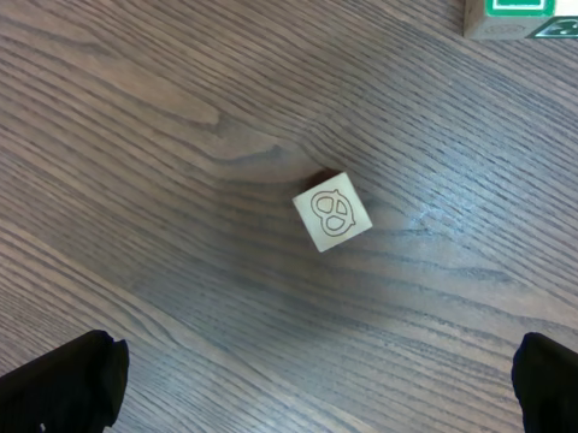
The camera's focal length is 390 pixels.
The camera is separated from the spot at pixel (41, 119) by 23.8 cm.
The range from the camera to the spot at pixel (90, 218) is 24.0 cm.
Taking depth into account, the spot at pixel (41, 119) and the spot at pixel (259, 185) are 13.7 cm apart.
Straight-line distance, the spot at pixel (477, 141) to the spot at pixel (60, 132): 23.9 cm.
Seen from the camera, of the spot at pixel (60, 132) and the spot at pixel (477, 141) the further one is the spot at pixel (60, 132).
